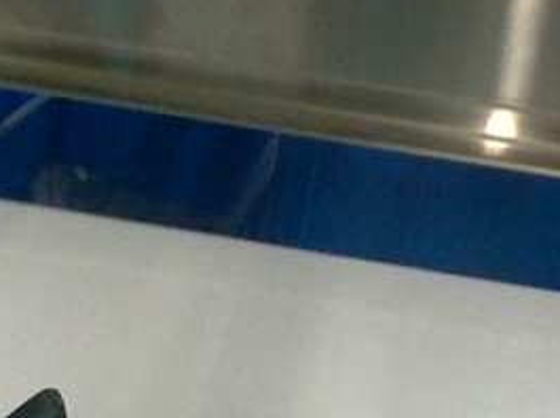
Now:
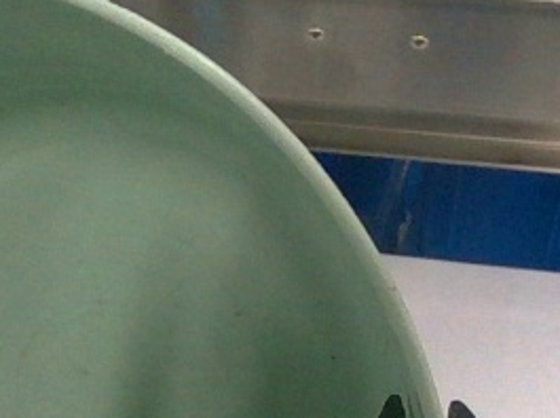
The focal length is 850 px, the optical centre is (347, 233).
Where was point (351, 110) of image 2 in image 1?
[157, 60]
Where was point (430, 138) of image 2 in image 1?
[244, 98]
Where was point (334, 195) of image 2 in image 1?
moved
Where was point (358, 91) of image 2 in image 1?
[164, 37]
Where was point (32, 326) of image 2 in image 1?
out of view
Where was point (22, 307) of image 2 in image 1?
out of view
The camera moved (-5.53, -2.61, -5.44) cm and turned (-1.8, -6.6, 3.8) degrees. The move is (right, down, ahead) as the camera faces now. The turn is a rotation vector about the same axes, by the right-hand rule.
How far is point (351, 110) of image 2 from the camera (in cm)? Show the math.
Match in image 1: (157, 60)
Lens distortion: small
Without the rotation = (157, 60) rotated by (1.8, 6.6, -3.8) degrees = (245, 45)
Parallax in x = 245 - 351 = -106 px
Pixels from centre = 245 - 347 = -102 px
Depth = (focal length × move right - pixels from centre × move ahead) / parallax = (850 × (-5.53) - (-102) × (-5.44)) / (-106) = (-4700.5 - 554.88) / (-106) = -5255.38 / (-106) = 49.6 cm
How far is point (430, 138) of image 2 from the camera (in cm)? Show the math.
Match in image 1: (244, 98)
Lens distortion: small
Without the rotation = (244, 98) rotated by (1.8, 6.6, -3.8) degrees = (333, 76)
Parallax in x = 333 - 430 = -97 px
Pixels from centre = 333 - 347 = -14 px
Depth = (focal length × move right - pixels from centre × move ahead) / parallax = (850 × (-5.53) - (-14) × (-5.44)) / (-97) = (-4700.5 - 76.16) / (-97) = -4776.66 / (-97) = 49.2 cm
